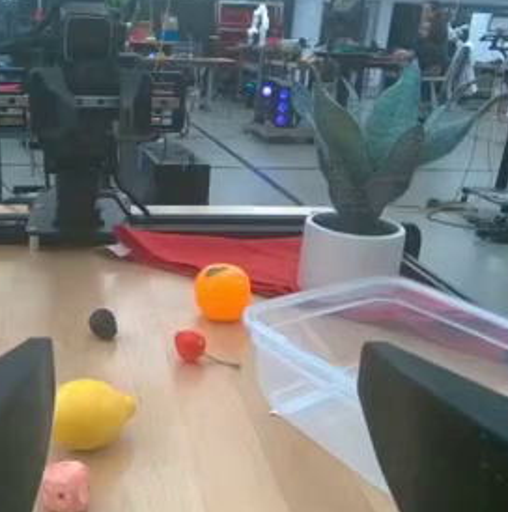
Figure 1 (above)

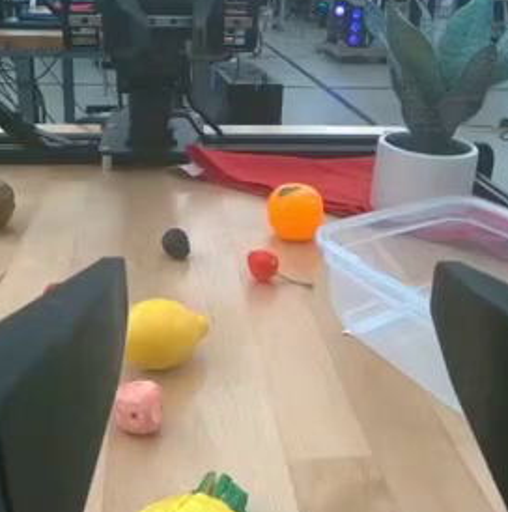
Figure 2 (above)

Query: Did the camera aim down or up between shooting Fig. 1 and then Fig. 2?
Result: down
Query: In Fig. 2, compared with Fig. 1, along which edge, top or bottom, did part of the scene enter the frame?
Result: bottom
